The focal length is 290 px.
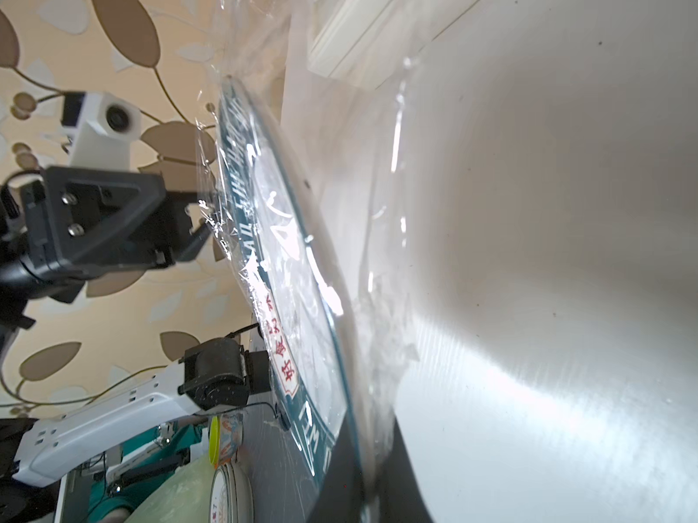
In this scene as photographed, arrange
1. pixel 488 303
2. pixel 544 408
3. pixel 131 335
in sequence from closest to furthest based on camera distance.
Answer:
1. pixel 544 408
2. pixel 488 303
3. pixel 131 335

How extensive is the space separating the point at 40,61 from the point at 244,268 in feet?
2.187

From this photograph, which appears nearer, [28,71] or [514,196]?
[514,196]

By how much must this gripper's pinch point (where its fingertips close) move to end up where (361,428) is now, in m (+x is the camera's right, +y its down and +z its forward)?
(-0.002, -0.010, -0.020)

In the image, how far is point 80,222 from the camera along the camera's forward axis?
22.3 cm

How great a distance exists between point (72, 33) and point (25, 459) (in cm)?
62.1

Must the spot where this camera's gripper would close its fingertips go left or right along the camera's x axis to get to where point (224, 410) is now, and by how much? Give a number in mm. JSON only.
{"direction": "left", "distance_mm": 187}

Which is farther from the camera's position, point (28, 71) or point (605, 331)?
point (28, 71)

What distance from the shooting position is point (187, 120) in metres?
0.637

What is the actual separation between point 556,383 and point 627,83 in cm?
13.7

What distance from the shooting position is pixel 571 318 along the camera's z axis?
142 millimetres

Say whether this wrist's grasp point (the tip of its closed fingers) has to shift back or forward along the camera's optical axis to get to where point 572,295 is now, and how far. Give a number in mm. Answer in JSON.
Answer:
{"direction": "forward", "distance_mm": 46}

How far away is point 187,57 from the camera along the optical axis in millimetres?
611

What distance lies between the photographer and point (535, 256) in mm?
157

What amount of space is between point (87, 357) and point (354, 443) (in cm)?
80.8

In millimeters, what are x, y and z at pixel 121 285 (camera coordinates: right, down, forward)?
(-478, 47, 645)

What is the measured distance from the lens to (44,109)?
1.778 feet

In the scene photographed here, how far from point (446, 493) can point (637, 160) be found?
223 mm

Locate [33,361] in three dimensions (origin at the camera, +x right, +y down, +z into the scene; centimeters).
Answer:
(-61.4, 18.3, 60.8)

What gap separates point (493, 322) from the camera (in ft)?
0.589

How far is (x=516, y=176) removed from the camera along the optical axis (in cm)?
16.6

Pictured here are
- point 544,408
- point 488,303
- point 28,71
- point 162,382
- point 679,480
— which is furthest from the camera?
point 28,71

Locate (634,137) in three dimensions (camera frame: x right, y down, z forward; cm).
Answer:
(12.5, -5.1, 12.1)

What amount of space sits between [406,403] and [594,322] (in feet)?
0.512

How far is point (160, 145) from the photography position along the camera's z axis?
627mm

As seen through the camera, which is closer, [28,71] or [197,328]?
[28,71]

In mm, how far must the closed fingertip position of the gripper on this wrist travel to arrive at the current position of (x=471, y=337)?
124
